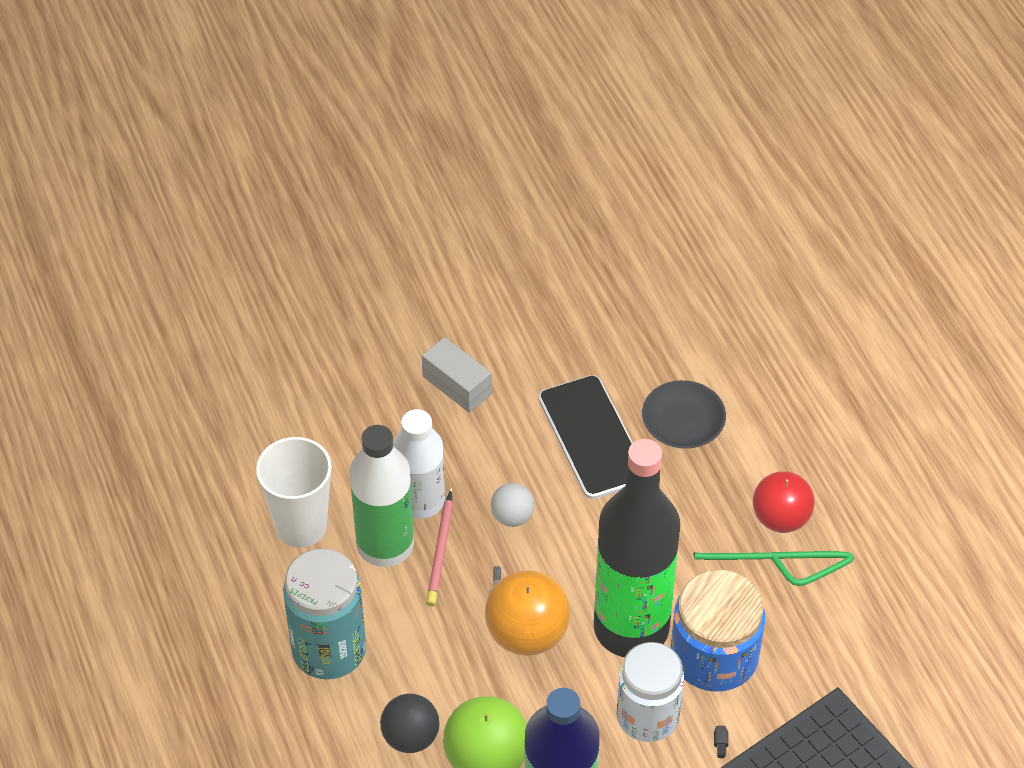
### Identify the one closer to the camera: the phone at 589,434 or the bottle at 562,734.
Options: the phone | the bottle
the bottle

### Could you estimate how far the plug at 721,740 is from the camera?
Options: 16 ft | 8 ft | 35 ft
8 ft

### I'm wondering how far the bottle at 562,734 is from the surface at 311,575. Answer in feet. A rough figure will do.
1 ft

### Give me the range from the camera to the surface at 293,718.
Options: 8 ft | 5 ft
8 ft

